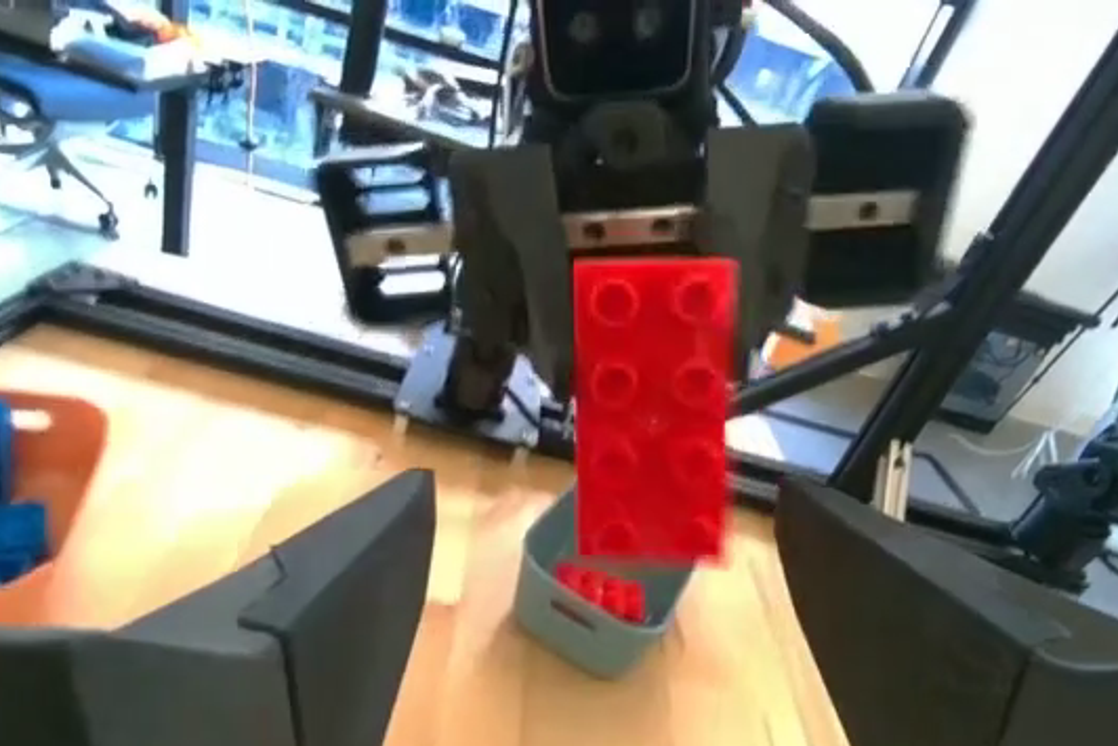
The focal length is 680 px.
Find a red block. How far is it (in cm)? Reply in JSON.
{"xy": [654, 305], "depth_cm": 12.6}
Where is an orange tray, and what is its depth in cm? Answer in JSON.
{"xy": [61, 421], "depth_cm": 41.8}
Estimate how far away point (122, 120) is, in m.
2.723
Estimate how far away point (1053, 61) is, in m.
2.653
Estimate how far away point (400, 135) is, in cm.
96.9
